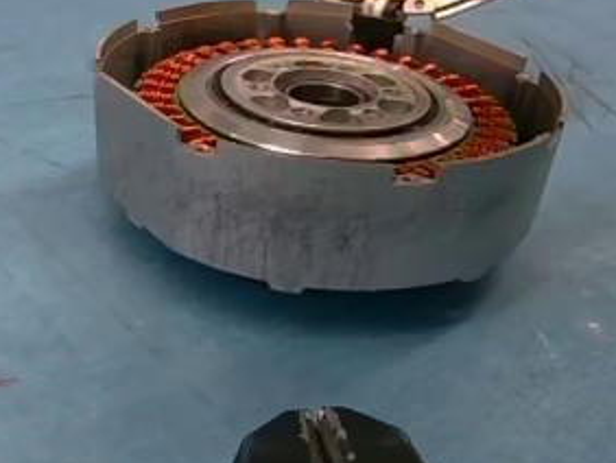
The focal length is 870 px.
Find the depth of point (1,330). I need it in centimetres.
15.1 cm
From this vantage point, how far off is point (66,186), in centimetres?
19.4 cm
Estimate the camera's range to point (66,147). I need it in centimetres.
20.8 cm
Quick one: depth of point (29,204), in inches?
7.3 in
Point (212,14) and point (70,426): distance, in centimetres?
11.2 cm
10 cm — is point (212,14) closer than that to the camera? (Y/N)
N
